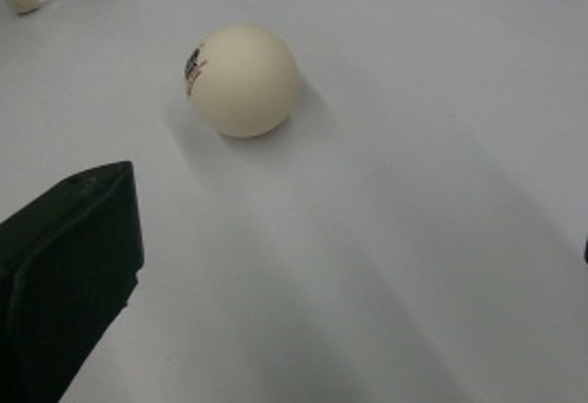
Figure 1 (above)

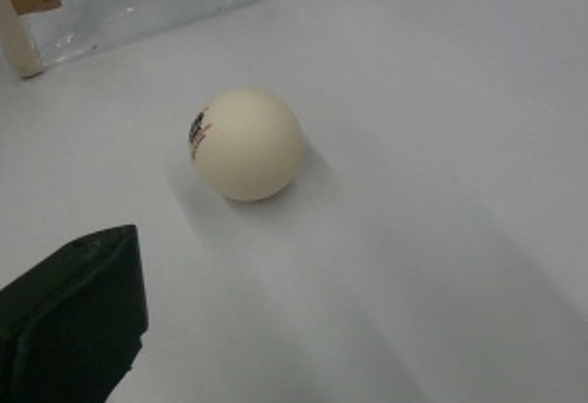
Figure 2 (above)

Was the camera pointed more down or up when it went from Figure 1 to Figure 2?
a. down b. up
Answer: b
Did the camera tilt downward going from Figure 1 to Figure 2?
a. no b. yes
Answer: a
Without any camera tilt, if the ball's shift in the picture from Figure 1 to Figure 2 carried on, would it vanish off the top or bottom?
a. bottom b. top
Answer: a
